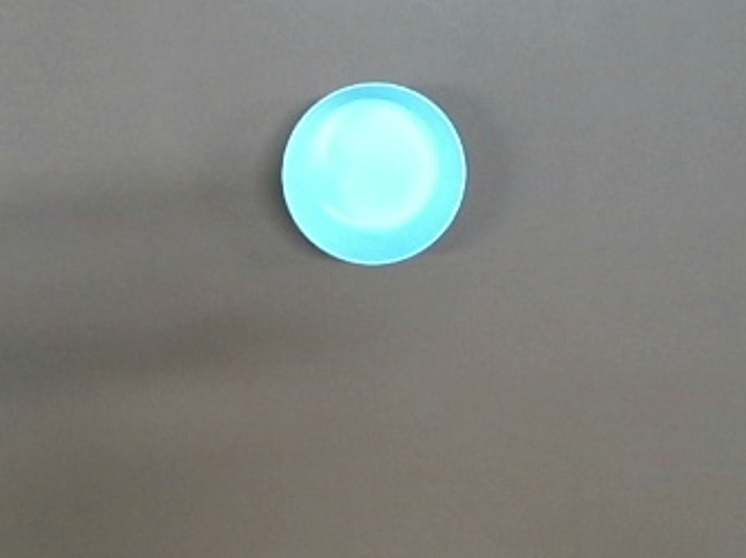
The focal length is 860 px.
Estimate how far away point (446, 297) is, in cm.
62.2
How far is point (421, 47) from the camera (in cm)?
57.5
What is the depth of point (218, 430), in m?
0.66
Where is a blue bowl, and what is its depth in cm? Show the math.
Location: (375, 162)
Endpoints: (308, 238), (437, 109)
Size in the image = sqrt((437 - 308)**2 + (238 - 109)**2) = 182 px
True size ~ 12.2 cm
Depth = focal length * true size / size in the image = 860 * 12.2 / 182 = 57.6 cm
